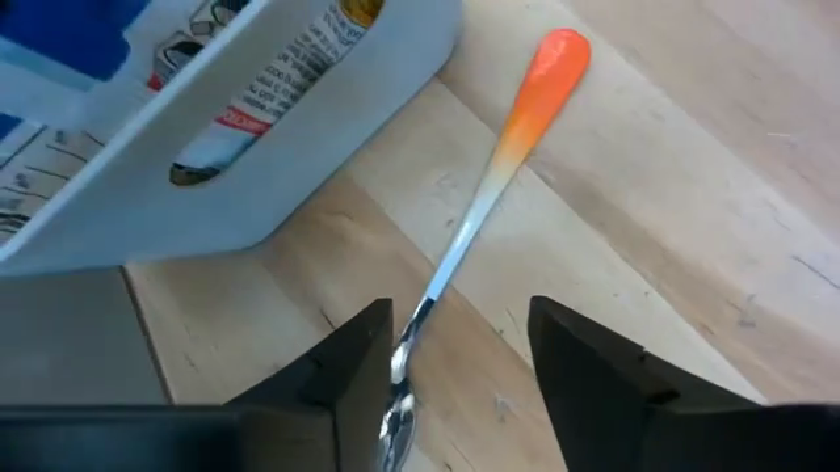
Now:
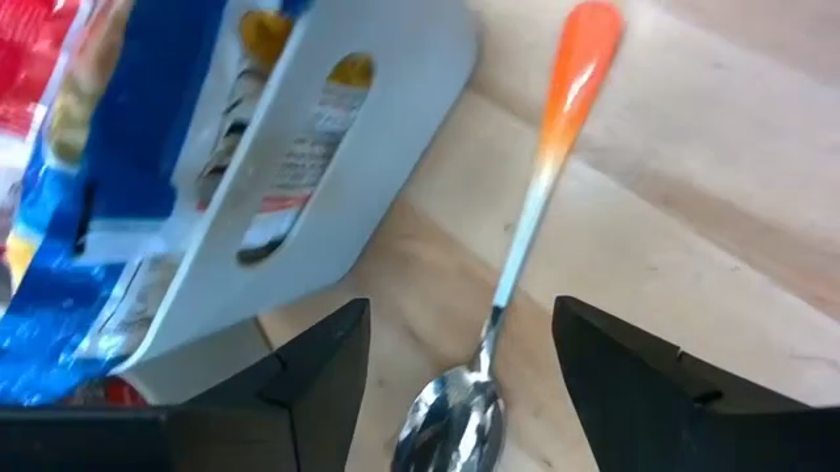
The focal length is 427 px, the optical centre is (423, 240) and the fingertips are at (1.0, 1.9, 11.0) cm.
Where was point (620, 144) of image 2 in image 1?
[569, 164]
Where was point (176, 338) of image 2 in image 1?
[44, 259]
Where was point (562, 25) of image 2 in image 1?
[538, 44]
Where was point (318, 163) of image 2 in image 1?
[290, 91]
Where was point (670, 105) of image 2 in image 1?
[616, 140]
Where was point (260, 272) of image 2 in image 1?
[188, 198]
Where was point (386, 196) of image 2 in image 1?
[331, 162]
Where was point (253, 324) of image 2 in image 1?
[120, 276]
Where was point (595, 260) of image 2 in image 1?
[528, 267]
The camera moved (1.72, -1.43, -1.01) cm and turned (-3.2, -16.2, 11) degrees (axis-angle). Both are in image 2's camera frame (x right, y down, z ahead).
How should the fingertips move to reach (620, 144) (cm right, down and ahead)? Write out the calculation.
Same point in image 1: (569, 164)
Lens distortion: small
With the camera's turn undone = (569, 164) rotated by (3.2, 16.2, -11) degrees = (701, 82)
Shift in x = 701 − 620 = 81 px
Pixels from centre = 701 − 423 = 278 px
Depth = (focal length × move right − pixels from centre × move ahead) / shift = (427 × 1.72 − 278 × (-1.01)) / 81 = (734.44 − (-280.78)) / 81 = 1015.22 / 81 = 12.5 cm
Right of the camera = (x − centre x) × depth / focal length = (620 − 423) × 12.5 / 427 = 5.8 cm
Down from the camera = (y − centre y) × depth / focal length = (144 − 240) × 12.5 / 427 = -2.8 cm
From the fingertips = (right, down, depth) − fingertips = (5.8, -2.8, 12.5) − (1.0, 1.9, 11.0) = (4.8, -4.7, 1.5) cm
Between the fingers? no
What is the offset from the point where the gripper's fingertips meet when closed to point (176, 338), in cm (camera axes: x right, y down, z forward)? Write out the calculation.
Same point in image 1: (44, 259)
Lens distortion: small
With the camera's turn undone = (44, 259) rotated by (3.2, 16.2, -11) degrees = (227, 283)
Shift in y = 283 − 338 = -55 px
Pixels from centre = 283 − 240 = 43 px
Depth = (focal length × move down − pixels from centre × move ahead) / shift = (427 × (-1.43) − 43 × (-1.01)) / (-55) = (-610.61 − (-43.43)) / (-55) = -567.18 / (-55) = 10.3 cm
Right of the camera = (x − centre x) × depth / focal length = (176 − 423) × 10.3 / 427 = -6.0 cm
Down from the camera = (y − centre y) × depth / focal length = (338 − 240) × 10.3 / 427 = 2.4 cm
From the fingertips = (right, down, depth) − fingertips = (-6.0, 2.4, 10.3) − (1.0, 1.9, 11.0) = (-7.0, 0.5, -0.7) cm
Between the fingers? no
